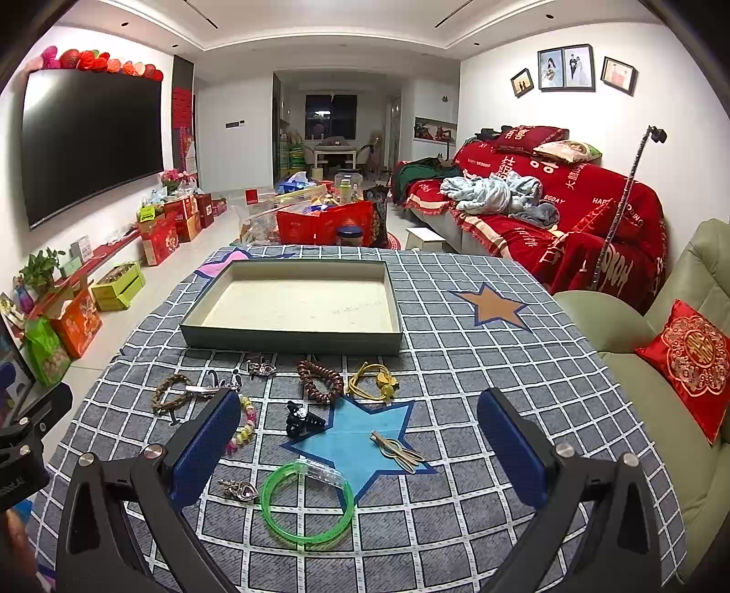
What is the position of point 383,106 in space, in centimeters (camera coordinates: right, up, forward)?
(54.5, 435.7, 478.7)

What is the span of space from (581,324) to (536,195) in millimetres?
1431

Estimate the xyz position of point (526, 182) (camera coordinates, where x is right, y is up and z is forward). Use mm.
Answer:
(1160, 888, 1522)

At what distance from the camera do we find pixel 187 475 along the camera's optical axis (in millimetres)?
61

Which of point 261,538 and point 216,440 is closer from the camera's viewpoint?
point 216,440

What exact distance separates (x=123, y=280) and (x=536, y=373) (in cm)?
206.4

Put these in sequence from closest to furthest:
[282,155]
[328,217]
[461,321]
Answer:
1. [461,321]
2. [328,217]
3. [282,155]

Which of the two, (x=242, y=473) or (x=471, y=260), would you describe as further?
(x=471, y=260)

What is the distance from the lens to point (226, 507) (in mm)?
173

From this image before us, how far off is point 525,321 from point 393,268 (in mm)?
275

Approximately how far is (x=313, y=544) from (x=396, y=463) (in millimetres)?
104

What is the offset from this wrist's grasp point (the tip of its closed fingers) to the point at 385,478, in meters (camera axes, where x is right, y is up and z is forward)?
(0.023, -0.107, 0.081)

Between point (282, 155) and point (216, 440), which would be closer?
point (216, 440)

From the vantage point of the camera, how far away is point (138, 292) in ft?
4.953

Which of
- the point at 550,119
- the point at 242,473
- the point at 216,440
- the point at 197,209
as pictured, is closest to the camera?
the point at 216,440

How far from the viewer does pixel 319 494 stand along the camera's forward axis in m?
0.196

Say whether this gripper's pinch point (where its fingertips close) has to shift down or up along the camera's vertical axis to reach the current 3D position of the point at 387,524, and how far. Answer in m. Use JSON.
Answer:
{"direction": "down", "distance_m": 0.131}

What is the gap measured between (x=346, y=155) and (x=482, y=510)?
622.2 centimetres

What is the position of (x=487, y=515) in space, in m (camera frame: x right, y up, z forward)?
(0.110, -0.172, 0.172)

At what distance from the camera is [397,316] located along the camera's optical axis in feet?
1.201

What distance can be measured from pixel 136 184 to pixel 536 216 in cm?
334.6

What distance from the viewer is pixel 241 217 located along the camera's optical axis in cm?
100.4

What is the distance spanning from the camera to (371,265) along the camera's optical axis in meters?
0.498

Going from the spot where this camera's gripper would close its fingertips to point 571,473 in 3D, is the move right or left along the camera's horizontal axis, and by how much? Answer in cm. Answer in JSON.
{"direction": "right", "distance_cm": 5.7}

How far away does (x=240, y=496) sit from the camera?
7.20 inches

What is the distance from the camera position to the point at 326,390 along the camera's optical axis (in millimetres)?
295

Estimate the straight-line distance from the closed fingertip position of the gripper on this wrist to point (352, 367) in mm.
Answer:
196
